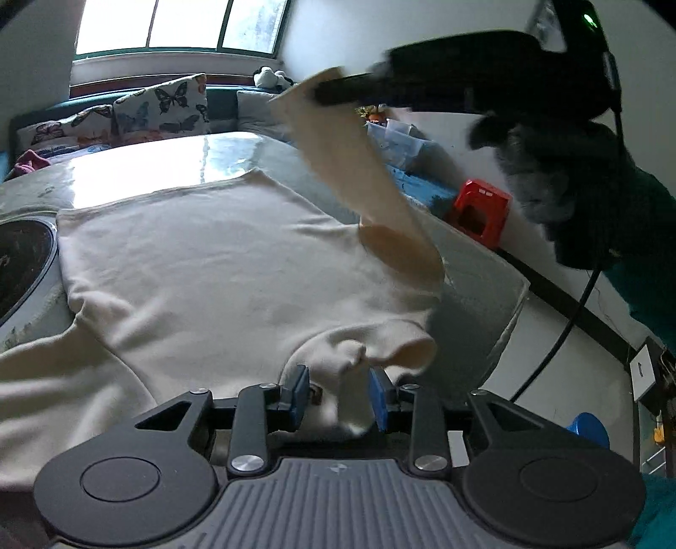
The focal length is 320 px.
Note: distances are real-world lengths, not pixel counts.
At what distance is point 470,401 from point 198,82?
2116 mm

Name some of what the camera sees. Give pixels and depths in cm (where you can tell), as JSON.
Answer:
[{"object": "blue cup", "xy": [590, 429], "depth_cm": 72.1}, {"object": "dark round inset", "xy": [21, 257]}, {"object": "red stool", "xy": [482, 210], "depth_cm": 160.0}, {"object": "glossy table", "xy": [169, 156], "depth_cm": 44.8}]

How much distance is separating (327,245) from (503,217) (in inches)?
66.36

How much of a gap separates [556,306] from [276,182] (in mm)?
2061

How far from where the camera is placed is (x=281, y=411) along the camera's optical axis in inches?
3.58

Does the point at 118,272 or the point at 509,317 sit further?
the point at 509,317

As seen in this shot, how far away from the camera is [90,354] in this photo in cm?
13.6

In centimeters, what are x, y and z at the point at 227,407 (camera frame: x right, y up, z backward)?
(-3.3, -3.3, -8.6)

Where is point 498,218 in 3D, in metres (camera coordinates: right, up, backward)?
(0.911, 0.447, -1.573)

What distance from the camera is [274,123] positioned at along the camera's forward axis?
193.9 centimetres

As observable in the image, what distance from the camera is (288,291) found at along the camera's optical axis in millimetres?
233

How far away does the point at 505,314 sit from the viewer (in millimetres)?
298

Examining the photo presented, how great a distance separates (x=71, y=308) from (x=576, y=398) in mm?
1823

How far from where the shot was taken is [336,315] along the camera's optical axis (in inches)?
8.81

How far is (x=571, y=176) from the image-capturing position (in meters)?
0.12

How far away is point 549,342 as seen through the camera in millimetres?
1491

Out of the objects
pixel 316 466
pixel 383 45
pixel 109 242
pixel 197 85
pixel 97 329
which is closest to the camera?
pixel 316 466

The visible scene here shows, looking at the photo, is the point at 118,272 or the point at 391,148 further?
the point at 391,148
